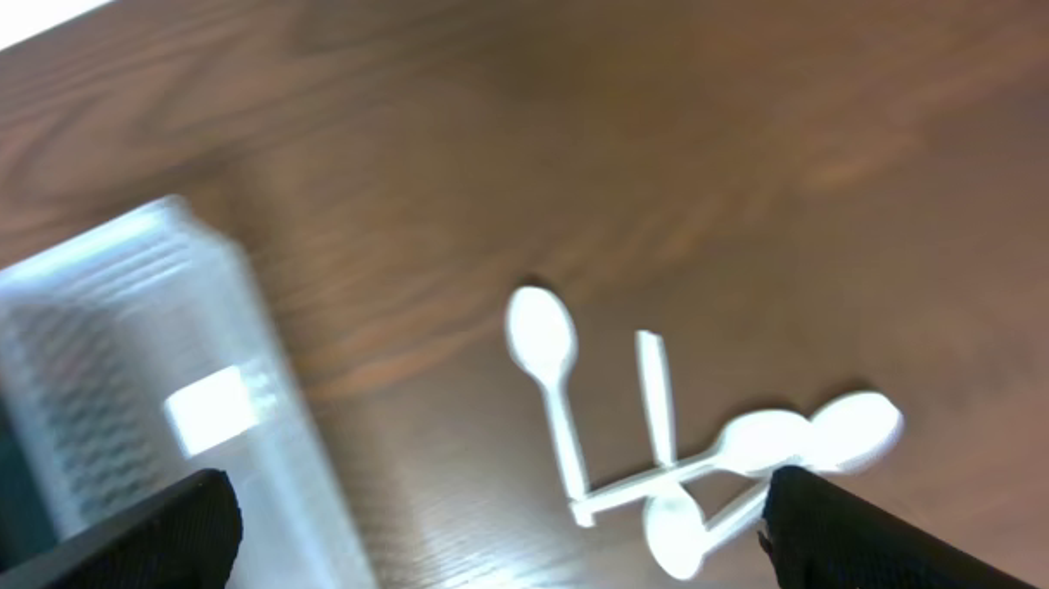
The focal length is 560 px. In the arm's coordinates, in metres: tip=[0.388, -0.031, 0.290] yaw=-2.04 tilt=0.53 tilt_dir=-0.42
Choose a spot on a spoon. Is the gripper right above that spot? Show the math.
Spoon: pixel (540, 329)
Where the gripper would land: (504, 399)
Error right in the image ≈ 0.025 m
Error up in the image ≈ 0.051 m
Image right, in the arm's axes = (cos(yaw), sin(yaw)) = (cos(-2.04), sin(-2.04)) = (-0.452, -0.892)
Image up, in the arm's axes = (-sin(yaw), cos(yaw)) = (0.892, -0.452)
Move = error right · image right + error up · image up = 0.025 · (-0.452, -0.892) + 0.051 · (0.892, -0.452) = (0.034, -0.045) m
Goal = tip + move = (0.388, -0.031) + (0.034, -0.045) = (0.422, -0.076) m
Distance to move = √(0.034² + (-0.045)²) = 0.056 m
Lined up (within 0.02 m)? 0.056 ≥ 0.02, so no
